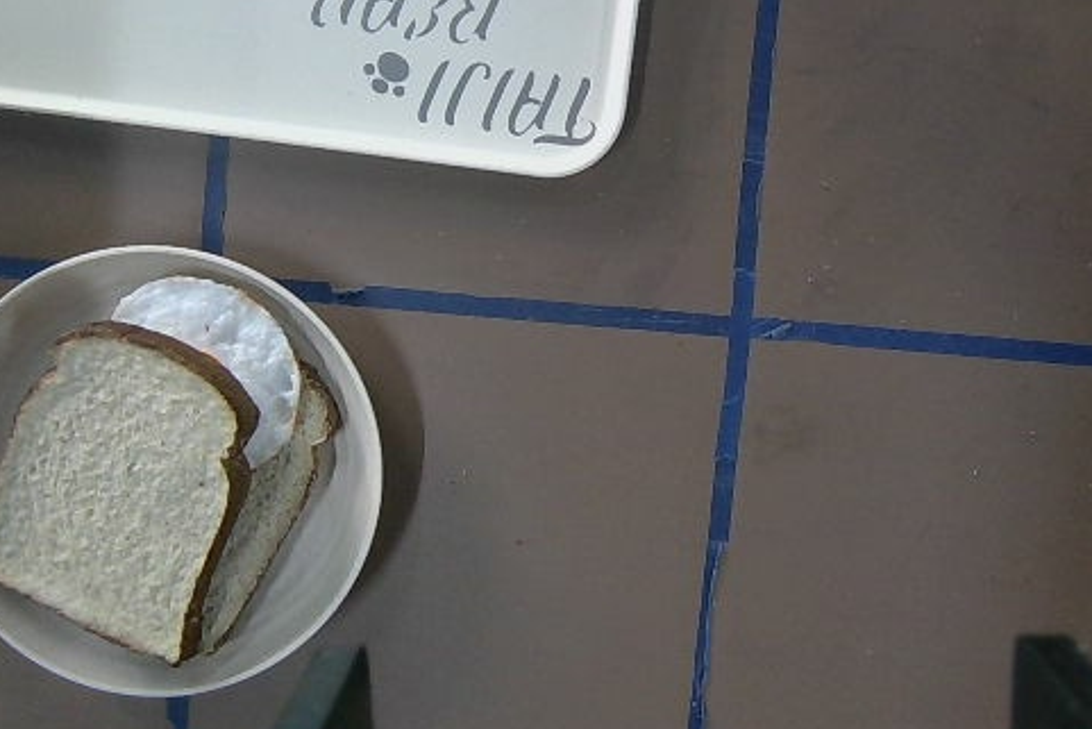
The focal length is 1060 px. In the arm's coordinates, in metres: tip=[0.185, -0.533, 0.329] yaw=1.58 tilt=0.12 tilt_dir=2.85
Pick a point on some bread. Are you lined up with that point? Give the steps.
Bread: at (119, 482)
Going straight down, the gripper lands at: (610, 411)
Gap right in the image ≈ -0.209 m
Gap up in the image ≈ -0.020 m
Image right, in the arm's axes = (cos(yaw), sin(yaw)) = (cos(1.58), sin(1.58)) = (-0.009, 1.000)
Image up, in the arm's axes = (-sin(yaw), cos(yaw)) = (-1.000, -0.009)
Move = gap right × image right + gap up × image up = -0.209 × (-0.009, 1.000) + (-0.020) × (-1.000, -0.009) = (0.022, -0.209) m
New position = tip + move = (0.185, -0.533) + (0.022, -0.209) = (0.207, -0.742) m
Length of the move = √(0.022² + (-0.209)²) = 0.210 m
Lined up (within 0.02 m)? 0.210 ≥ 0.02, so no
